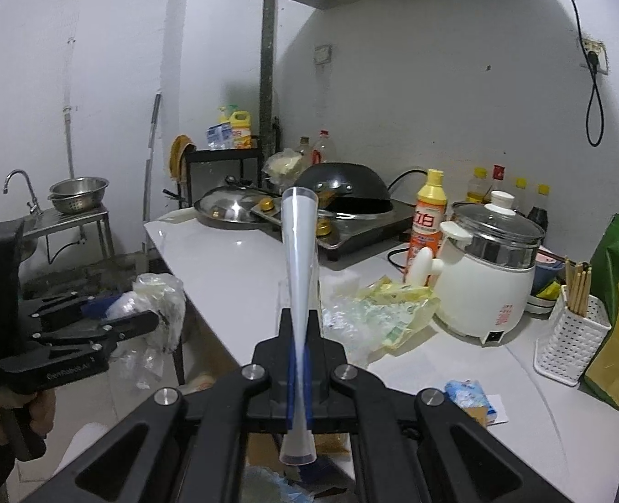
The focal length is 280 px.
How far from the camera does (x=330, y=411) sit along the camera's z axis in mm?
72

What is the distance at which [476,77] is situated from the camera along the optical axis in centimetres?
56.0

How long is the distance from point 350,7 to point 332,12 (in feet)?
0.328

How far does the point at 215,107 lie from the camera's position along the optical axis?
3.777ft

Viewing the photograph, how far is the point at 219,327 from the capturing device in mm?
403

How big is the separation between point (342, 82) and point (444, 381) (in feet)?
3.333

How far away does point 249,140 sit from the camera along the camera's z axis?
3.896 ft

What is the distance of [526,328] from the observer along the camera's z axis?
0.395 metres

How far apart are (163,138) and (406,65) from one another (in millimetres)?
1332

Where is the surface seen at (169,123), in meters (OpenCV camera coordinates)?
(-0.726, -0.665, 1.216)

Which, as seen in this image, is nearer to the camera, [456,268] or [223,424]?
[223,424]

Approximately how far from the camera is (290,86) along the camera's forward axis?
1141 mm

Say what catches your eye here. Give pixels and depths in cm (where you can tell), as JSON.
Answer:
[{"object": "sink", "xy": [65, 215], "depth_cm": 80.3}, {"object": "chopstick holder", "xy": [571, 334]}, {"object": "white rice cooker", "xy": [488, 274], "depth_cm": 33.3}, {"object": "orange detergent bottle", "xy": [427, 219], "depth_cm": 43.1}, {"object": "flat translucent zip bag", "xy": [299, 257], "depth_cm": 12.5}]

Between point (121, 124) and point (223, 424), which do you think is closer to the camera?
point (223, 424)

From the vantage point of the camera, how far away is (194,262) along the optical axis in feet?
1.947

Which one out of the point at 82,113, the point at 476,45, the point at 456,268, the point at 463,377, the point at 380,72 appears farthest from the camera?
the point at 82,113

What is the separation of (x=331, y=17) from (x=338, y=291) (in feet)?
3.589

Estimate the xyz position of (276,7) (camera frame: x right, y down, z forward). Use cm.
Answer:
(-14.9, -122.1, 99.9)
